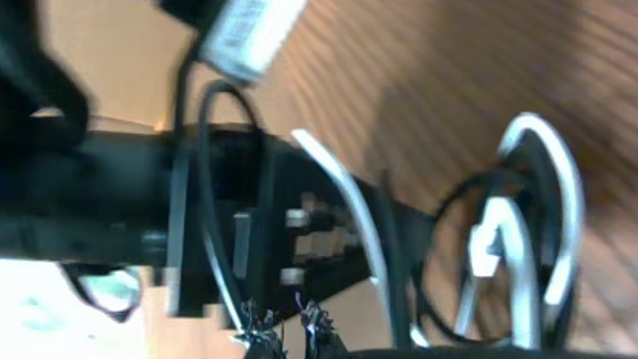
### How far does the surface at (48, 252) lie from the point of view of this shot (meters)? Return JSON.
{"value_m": 0.173}

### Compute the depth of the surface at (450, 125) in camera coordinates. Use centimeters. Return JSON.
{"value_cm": 23.2}

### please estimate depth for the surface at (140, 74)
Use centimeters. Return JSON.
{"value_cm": 71.9}

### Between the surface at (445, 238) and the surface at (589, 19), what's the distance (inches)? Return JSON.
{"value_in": 3.9}

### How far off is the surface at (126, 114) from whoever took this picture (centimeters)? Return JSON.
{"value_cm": 74.5}

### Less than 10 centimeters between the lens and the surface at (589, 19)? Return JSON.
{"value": false}

